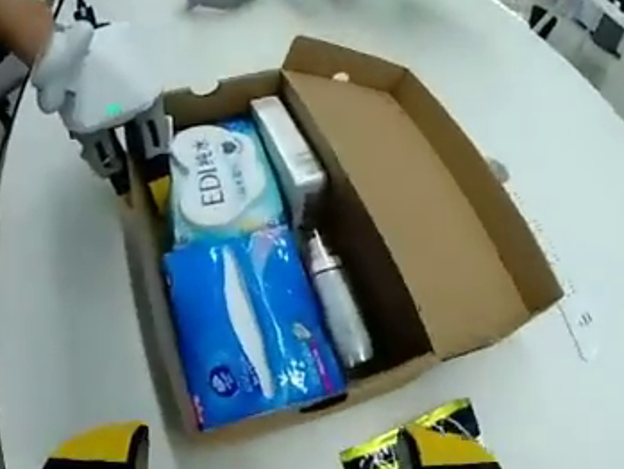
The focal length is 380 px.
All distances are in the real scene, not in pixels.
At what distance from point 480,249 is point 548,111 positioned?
0.444 metres

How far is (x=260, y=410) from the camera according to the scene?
21.0cm

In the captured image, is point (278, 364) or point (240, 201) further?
point (240, 201)

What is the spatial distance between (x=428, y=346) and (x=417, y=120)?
269 mm

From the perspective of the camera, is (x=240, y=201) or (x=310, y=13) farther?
(x=310, y=13)

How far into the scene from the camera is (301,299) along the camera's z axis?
0.263 meters

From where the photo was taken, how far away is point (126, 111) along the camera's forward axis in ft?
0.675

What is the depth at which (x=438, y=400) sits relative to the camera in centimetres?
28.4

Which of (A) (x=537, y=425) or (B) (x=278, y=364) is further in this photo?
(A) (x=537, y=425)

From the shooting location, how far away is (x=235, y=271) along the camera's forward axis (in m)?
0.263

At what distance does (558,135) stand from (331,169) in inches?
19.01

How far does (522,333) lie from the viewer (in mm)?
327

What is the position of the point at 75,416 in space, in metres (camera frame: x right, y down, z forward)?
(-0.187, 0.146, 0.234)

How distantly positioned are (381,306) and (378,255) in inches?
1.53

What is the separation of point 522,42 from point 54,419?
1093 millimetres

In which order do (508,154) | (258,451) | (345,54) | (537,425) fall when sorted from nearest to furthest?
1. (258,451)
2. (537,425)
3. (345,54)
4. (508,154)

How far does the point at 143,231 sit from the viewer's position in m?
0.248

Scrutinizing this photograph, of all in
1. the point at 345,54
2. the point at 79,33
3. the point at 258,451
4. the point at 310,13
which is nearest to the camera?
the point at 79,33

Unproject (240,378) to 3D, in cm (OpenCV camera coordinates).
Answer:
(-4.3, 8.9, 21.8)

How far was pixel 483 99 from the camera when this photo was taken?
1.749 ft

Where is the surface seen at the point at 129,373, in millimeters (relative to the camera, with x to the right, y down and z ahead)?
(-145, 111, 262)

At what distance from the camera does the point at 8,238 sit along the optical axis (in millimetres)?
307

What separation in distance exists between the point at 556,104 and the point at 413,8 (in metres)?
0.365
